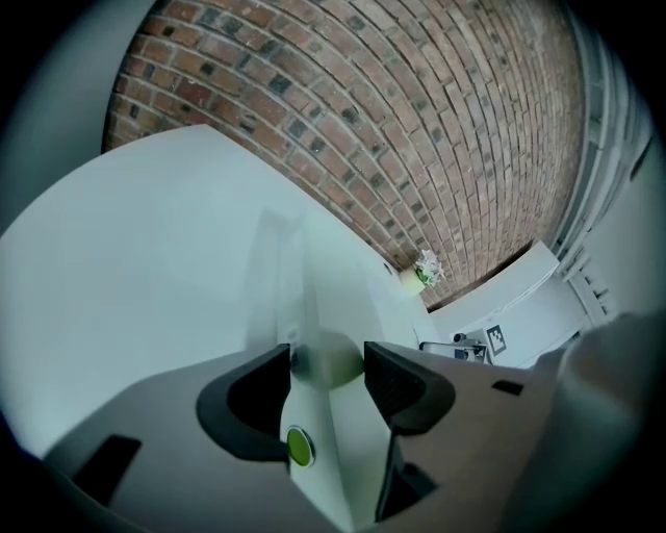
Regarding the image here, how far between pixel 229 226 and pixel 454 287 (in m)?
1.513

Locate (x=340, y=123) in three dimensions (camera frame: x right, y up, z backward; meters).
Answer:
(0.024, 0.355, -0.307)

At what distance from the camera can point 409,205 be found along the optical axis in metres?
0.512

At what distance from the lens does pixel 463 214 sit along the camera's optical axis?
1.838 feet

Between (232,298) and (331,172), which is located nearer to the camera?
(232,298)

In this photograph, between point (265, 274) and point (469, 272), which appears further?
point (469, 272)

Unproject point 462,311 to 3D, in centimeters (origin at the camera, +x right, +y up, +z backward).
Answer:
(112.0, -38.5, -107.9)

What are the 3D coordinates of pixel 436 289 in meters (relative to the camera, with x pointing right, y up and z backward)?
(0.818, -0.181, -1.076)

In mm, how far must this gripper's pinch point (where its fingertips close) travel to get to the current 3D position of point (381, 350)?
36

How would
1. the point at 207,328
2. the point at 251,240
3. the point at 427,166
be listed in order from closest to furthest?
the point at 207,328 < the point at 251,240 < the point at 427,166

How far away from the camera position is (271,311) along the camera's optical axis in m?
0.153

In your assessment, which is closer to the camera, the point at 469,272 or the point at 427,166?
the point at 427,166

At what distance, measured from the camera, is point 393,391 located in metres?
0.062

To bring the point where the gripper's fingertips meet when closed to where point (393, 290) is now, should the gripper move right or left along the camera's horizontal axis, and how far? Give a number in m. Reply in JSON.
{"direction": "right", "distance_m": 0.211}

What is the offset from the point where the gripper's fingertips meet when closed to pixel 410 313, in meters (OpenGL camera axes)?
(0.286, -0.122, -0.421)

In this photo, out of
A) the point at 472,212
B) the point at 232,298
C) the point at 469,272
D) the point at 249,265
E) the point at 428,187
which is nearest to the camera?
the point at 232,298

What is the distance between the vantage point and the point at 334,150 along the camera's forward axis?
35.9 centimetres

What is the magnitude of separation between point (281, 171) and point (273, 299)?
0.377 m

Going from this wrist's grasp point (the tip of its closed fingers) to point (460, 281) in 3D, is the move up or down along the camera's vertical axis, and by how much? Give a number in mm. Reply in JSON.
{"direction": "down", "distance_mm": 67}

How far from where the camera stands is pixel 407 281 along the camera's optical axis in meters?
0.664

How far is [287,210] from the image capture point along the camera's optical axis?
0.290 m

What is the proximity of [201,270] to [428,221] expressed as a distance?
71.5 cm

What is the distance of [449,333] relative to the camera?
1088 millimetres

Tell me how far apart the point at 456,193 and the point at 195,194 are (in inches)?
29.77

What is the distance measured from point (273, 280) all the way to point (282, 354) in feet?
0.363

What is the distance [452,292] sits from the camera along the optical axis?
1.170 metres

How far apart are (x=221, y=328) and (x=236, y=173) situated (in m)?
0.263
